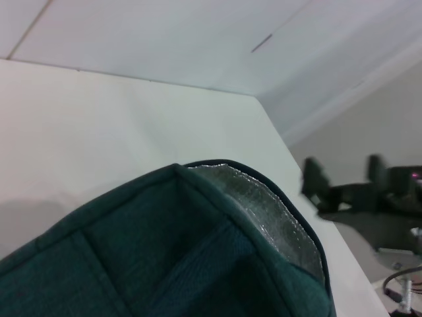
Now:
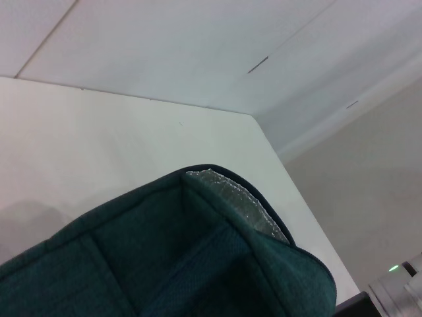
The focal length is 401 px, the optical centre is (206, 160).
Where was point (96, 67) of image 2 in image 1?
[92, 47]
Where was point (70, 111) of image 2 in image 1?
[66, 93]
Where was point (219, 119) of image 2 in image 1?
[222, 101]
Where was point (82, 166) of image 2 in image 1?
[79, 150]
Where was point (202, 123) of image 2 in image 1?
[204, 106]
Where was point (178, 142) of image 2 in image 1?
[179, 125]
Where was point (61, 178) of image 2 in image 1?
[57, 163]
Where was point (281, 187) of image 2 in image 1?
[286, 170]
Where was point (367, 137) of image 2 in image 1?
[373, 118]
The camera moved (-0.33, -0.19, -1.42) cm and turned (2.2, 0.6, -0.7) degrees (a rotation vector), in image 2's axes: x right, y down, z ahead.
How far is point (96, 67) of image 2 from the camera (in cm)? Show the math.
Match in image 1: (92, 47)
Lens distortion: small
With the camera's turn undone = (92, 47) rotated by (-2.2, -0.6, 0.7) degrees = (90, 62)
Parallax in x = 90 - 96 = -6 px, too small to triangulate
Depth by eye ~ 47.4 cm
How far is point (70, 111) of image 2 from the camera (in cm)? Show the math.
Match in image 1: (66, 93)
Lens distortion: small
With the camera's turn undone = (66, 93) rotated by (-2.2, -0.6, 0.7) degrees = (63, 107)
Parallax in x = 63 - 70 = -7 px, too small to triangulate
Depth by eye ~ 46.2 cm
